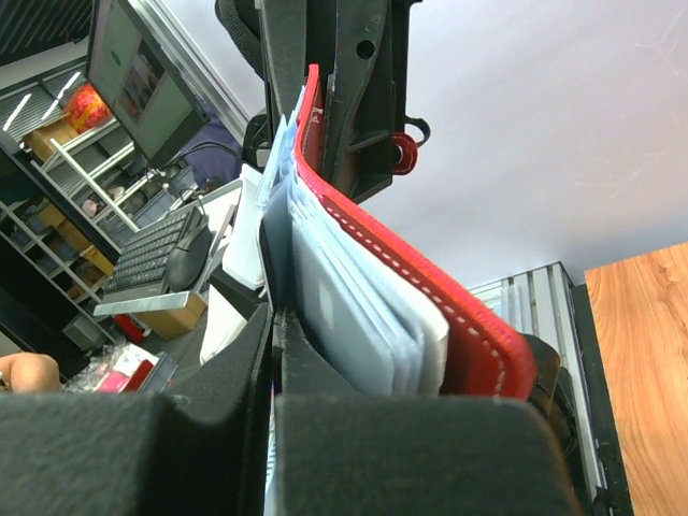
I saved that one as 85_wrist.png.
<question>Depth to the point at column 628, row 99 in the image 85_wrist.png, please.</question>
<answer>585 mm</answer>
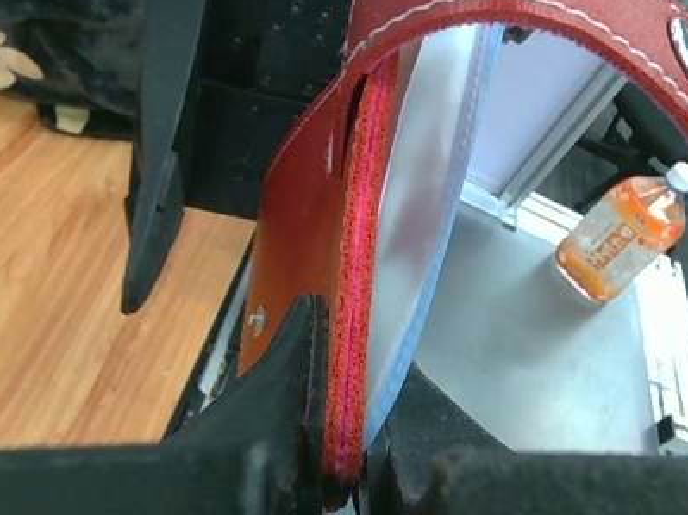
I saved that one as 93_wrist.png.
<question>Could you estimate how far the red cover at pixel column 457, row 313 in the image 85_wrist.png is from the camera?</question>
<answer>86 mm</answer>
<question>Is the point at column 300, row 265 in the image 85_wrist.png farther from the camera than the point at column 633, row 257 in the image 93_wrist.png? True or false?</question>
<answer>False</answer>
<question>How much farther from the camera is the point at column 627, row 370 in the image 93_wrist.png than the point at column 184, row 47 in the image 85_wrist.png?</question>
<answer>262 mm</answer>
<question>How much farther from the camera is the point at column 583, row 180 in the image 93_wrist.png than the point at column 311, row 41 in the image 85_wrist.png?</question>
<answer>2548 mm</answer>
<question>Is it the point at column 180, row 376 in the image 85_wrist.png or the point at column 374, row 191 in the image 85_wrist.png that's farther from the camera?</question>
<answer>The point at column 180, row 376 in the image 85_wrist.png</answer>
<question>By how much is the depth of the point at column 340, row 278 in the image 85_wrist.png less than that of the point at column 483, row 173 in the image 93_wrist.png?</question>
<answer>897 mm</answer>
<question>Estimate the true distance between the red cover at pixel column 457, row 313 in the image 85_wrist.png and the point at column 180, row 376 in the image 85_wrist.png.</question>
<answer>3706 mm</answer>
